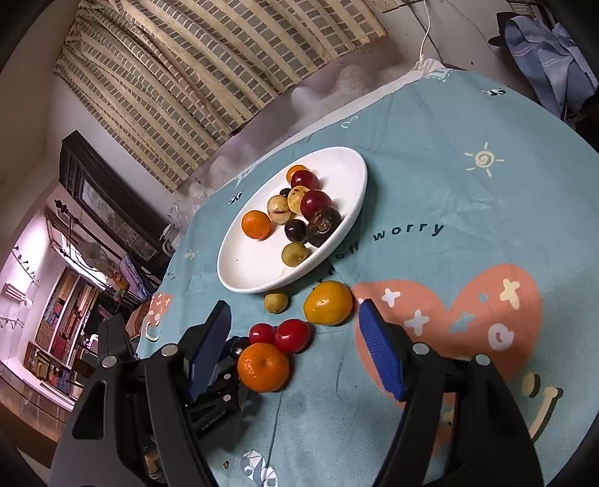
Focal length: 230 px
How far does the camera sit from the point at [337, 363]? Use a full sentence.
From where the picture was taken, the point at [337, 363] is about 16.4 centimetres away.
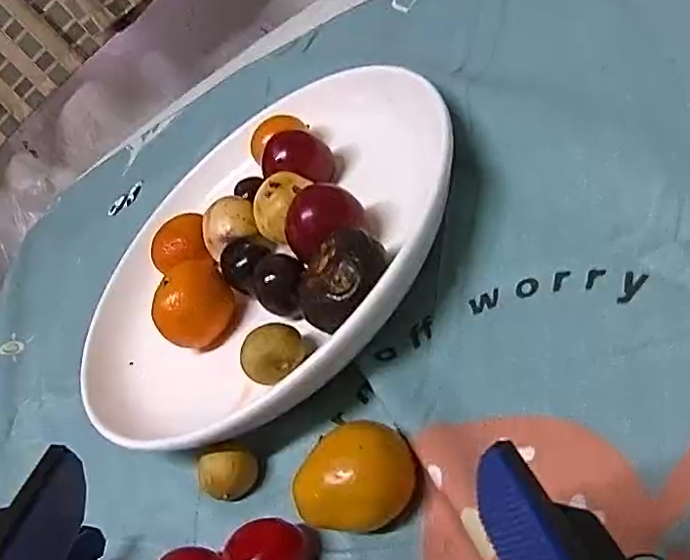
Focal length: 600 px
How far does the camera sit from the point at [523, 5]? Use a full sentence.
From where the picture was taken, the point at [523, 5] is about 32.9 centimetres away.
